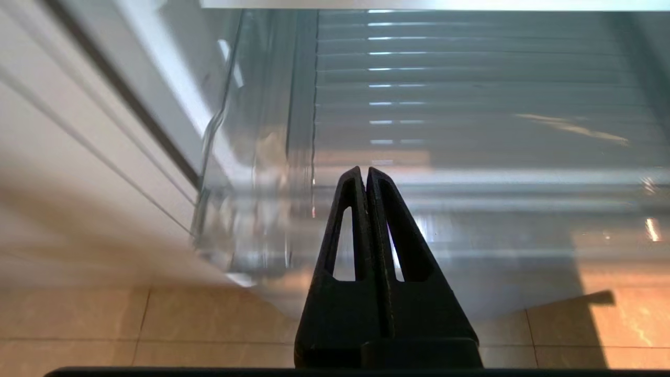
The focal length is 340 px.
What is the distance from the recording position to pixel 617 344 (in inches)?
39.72

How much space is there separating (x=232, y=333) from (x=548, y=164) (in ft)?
3.286

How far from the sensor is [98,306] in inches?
42.79

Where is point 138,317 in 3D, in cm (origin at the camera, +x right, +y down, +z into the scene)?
(-63.2, 40.8, 106.9)

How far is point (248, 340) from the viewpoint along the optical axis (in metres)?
1.030

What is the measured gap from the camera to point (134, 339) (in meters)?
1.042

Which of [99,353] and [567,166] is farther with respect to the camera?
[99,353]

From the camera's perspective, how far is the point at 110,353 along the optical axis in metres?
1.028

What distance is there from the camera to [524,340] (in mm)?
1022

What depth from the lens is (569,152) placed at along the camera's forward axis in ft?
1.125

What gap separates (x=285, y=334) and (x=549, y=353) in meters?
0.801

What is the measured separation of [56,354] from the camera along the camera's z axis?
1.028m

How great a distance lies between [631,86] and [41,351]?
1.531 metres

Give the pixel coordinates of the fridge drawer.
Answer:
[470,105]

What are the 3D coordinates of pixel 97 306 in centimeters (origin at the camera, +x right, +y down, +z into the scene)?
(-77.9, 37.9, 108.7)

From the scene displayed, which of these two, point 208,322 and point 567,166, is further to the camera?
point 208,322

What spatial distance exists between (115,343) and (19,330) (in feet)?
1.054
